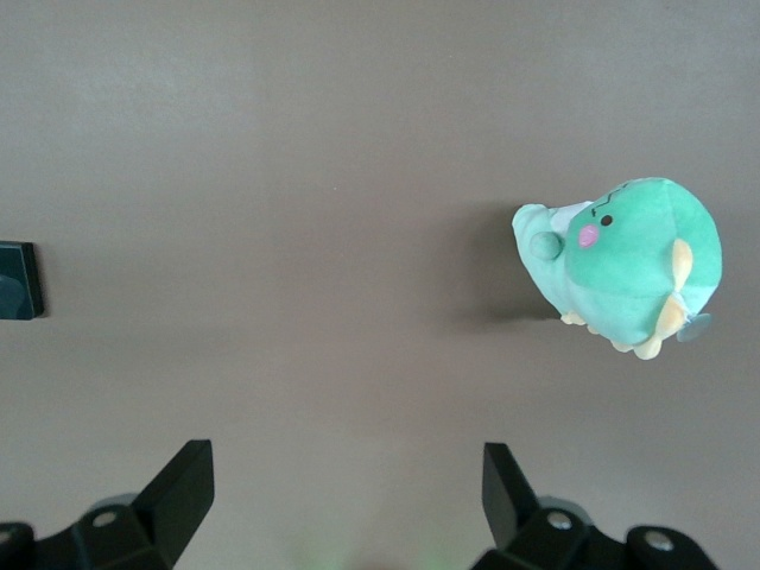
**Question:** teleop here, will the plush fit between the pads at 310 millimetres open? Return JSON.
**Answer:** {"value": true}

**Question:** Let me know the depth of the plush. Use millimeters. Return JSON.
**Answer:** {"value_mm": 317}

